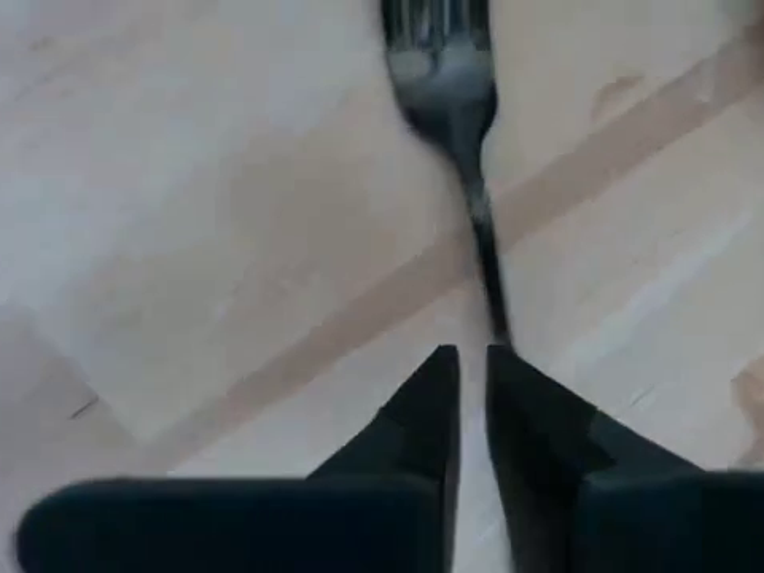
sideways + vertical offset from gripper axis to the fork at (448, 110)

It's 4 millimeters to the left and 52 millimeters up.

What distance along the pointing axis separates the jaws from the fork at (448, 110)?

It's 37 millimeters.

